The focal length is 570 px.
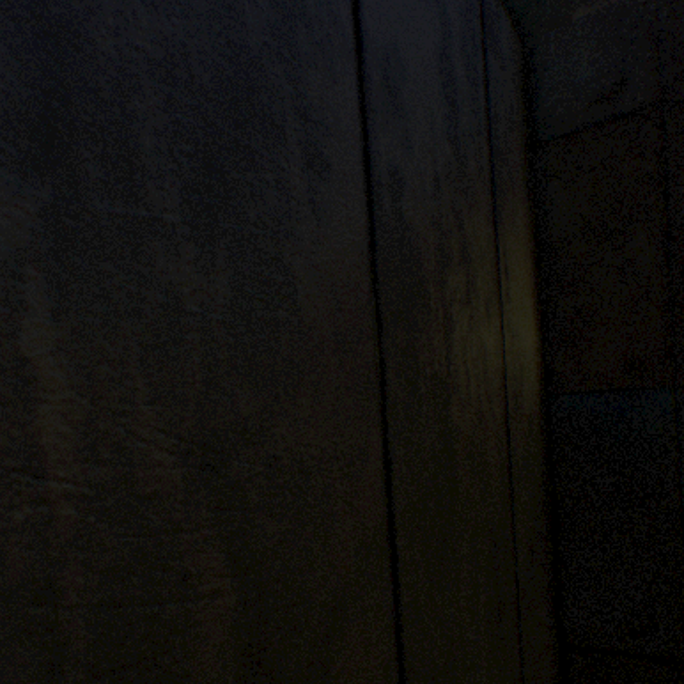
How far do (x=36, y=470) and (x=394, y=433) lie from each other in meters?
0.74

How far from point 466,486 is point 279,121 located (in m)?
0.99

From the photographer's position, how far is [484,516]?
1550mm

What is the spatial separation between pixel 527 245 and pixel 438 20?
3.36 ft

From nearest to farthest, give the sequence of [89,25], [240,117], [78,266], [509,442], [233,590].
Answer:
[78,266], [89,25], [233,590], [240,117], [509,442]

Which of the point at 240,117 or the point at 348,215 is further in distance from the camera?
the point at 348,215

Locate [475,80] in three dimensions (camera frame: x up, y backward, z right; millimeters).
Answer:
(738, -1841, 372)

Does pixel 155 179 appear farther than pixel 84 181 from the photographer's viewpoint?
Yes

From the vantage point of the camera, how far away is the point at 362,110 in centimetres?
109

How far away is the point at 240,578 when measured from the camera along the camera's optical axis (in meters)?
0.63

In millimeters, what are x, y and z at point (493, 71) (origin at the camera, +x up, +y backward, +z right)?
(849, -2060, 470)

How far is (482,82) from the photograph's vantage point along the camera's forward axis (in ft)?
6.29

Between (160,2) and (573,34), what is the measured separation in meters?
2.27

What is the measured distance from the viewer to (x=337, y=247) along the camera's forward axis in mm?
946

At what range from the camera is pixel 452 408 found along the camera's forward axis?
1.39m

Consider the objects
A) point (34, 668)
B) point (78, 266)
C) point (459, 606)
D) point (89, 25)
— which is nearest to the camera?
point (34, 668)

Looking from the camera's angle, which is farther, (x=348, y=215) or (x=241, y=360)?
(x=348, y=215)

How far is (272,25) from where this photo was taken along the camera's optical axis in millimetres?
842

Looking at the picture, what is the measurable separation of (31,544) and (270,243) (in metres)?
0.49

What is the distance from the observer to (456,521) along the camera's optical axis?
134cm

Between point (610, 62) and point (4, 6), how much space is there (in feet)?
8.00

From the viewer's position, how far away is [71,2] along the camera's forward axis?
53cm

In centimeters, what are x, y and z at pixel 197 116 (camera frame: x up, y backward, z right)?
(25, -67, -17)
